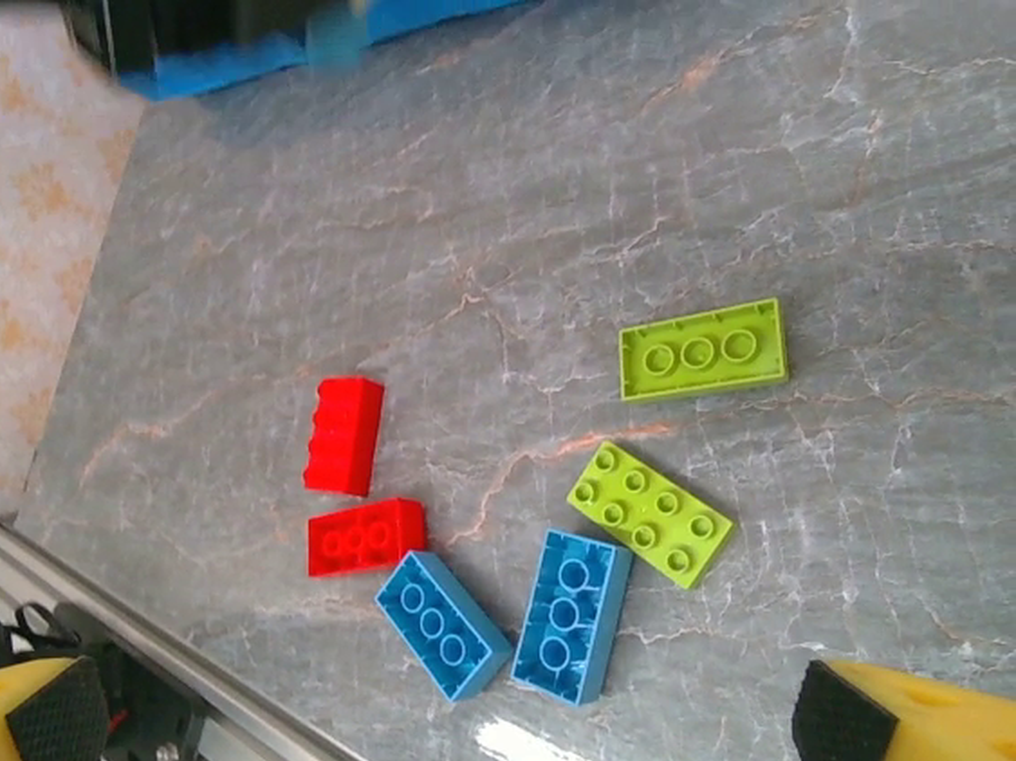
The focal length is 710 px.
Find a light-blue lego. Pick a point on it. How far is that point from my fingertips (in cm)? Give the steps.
Where the fingertips would meet: at (448, 692), depth ≈ 9.3 cm
Light-blue lego: at (461, 648), depth ≈ 31.8 cm
Forward = object depth − fingertip depth = 31.8 − 9.3 = 22.5 cm
Right of the fingertips ≈ 0.6 cm
Down from the fingertips ≈ 6.5 cm
Total distance = √(forward² + right² + down²) = √(22.5² + 0.6² + 6.5²) = 23.4 cm
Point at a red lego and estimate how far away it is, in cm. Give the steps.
Pixel: (369, 536)
Edge pixels: (360, 505), (370, 568)
Span in pixels = √((370 − 360)² + (568 − 505)²) = 64 px
Physical span ≈ 3.2 cm
Depth = focal length × physical span ÷ span in pixels = 710 × 3.2 ÷ 64 = 35.5 cm
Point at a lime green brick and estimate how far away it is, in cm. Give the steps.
Pixel: (652, 514)
Edge pixels: (584, 472), (712, 557)
Span in pixels = √((712 − 584)² + (557 − 472)²) = 154 px
Physical span ≈ 6.2 cm
Depth = focal length × physical span ÷ span in pixels = 710 × 6.2 ÷ 154 = 28.6 cm
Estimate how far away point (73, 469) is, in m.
0.594
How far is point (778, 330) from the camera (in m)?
0.263
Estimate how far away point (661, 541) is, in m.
0.278
